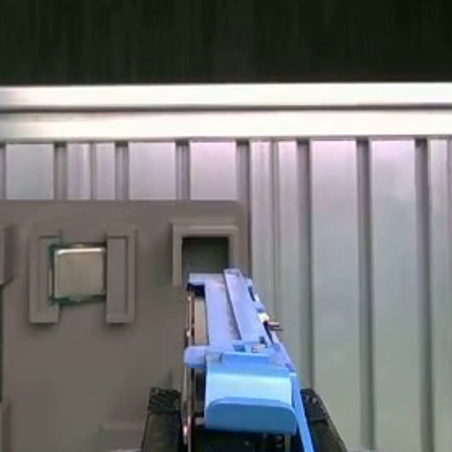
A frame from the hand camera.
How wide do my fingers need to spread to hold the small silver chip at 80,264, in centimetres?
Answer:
~3.2 centimetres
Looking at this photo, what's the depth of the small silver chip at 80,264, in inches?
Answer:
~15.6 inches
